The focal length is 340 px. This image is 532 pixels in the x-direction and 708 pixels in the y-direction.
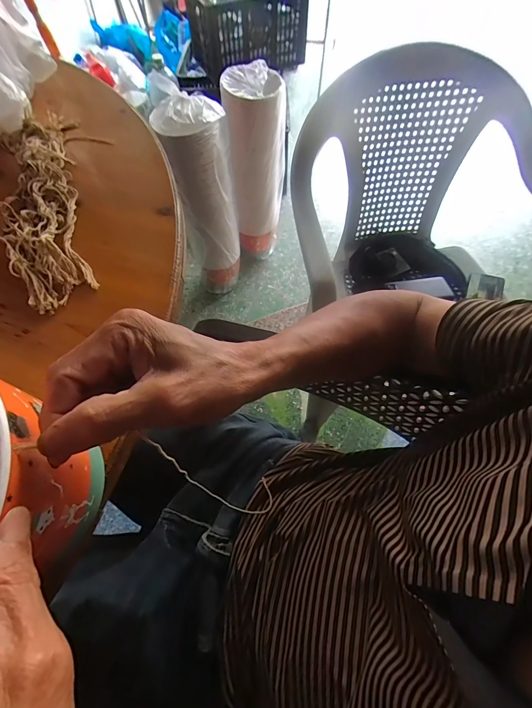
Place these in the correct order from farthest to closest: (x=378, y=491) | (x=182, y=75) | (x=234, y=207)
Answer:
(x=182, y=75) → (x=234, y=207) → (x=378, y=491)

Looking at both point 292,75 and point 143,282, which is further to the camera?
point 292,75

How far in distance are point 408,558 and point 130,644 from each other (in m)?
0.309

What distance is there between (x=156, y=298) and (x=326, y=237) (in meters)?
1.239

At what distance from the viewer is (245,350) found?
22.5cm

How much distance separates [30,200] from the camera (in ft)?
1.393

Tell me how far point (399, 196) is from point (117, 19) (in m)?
2.090

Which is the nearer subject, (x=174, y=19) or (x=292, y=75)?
(x=174, y=19)

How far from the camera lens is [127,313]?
0.194 m

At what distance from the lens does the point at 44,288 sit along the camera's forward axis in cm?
37.1

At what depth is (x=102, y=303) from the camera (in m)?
0.367

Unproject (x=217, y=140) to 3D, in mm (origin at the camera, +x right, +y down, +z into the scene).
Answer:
(-120, -535, 843)

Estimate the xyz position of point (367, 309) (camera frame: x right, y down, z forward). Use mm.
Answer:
(97, -43, 325)

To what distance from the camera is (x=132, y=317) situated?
0.630 ft

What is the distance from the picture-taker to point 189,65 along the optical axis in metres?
1.466

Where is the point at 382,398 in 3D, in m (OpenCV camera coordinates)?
(0.152, 0.058, 0.439)

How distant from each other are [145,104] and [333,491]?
184.0 cm

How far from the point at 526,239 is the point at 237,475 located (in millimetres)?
1666

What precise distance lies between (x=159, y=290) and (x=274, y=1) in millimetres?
1329

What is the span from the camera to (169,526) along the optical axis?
16.24 inches

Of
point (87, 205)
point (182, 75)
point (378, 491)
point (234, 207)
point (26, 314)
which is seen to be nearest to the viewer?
point (378, 491)

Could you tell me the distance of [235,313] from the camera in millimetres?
1279

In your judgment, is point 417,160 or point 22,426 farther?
point 417,160
